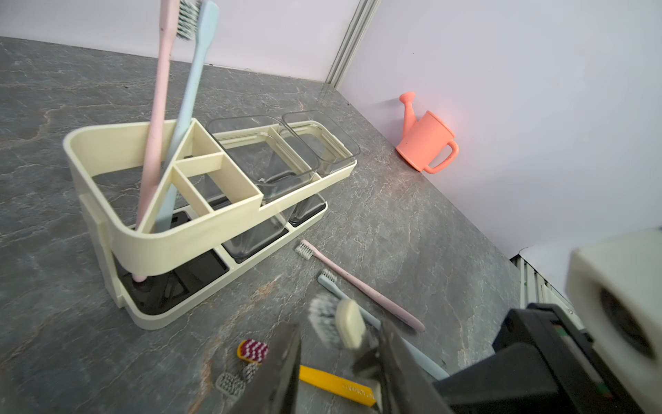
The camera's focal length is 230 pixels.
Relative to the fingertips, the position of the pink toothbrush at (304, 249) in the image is higher.
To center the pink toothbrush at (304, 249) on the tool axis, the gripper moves 3.5 cm left and 8.4 cm down.
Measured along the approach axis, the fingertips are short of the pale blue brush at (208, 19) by 11.7 cm.
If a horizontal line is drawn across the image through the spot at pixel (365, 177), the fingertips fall below it.
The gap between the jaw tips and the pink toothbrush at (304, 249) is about 18.9 cm.
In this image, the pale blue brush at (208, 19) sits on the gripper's left.
